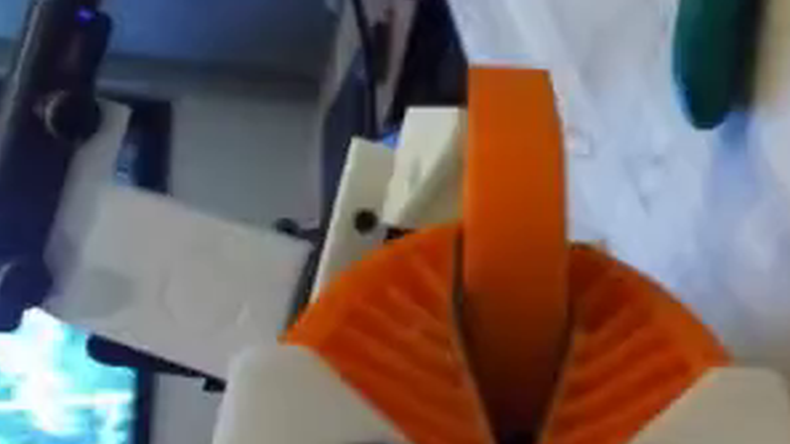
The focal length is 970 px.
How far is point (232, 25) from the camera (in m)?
2.990
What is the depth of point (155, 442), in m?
2.710
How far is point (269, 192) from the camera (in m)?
3.164
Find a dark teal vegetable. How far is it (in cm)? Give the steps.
Location: (719, 17)
Edges: (677, 21), (761, 33)
Apparent size = sqrt((761 - 677)^2 + (33 - 21)^2) = 85 px
Physical size: about 4.0 cm
Distance from the camera = focal length * physical size / apparent size = 970 * 4.0 / 85 = 45.6 cm
